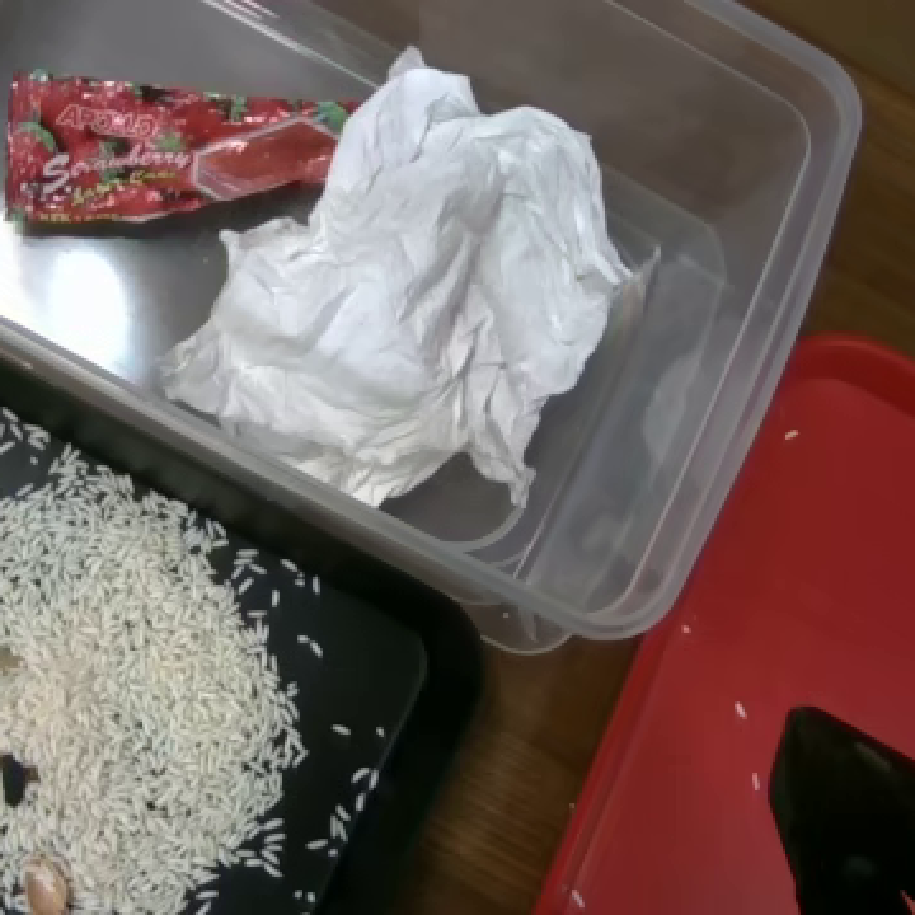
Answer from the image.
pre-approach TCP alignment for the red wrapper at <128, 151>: 9.2cm left / 4.1cm up
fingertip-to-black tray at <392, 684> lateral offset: 0.5cm right
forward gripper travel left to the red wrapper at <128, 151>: 24.9cm
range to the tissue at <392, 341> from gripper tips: 18.5cm
